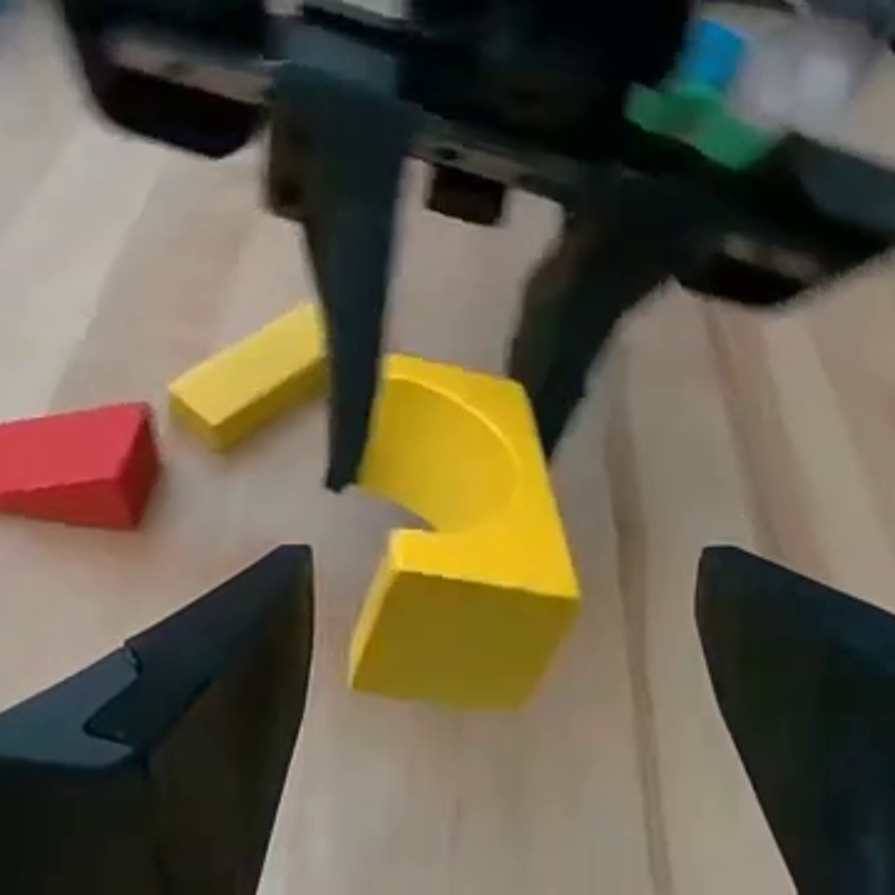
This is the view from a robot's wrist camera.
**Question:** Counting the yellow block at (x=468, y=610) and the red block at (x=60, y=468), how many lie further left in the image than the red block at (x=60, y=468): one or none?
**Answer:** None.

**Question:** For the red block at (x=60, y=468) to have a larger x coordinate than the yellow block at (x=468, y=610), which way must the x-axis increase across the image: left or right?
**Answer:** Left.

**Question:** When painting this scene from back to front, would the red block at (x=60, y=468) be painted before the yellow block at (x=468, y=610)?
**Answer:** Yes.

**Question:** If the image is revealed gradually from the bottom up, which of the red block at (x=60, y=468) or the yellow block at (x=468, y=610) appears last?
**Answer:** The red block.

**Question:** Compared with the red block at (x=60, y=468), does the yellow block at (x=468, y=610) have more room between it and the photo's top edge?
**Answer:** Yes.

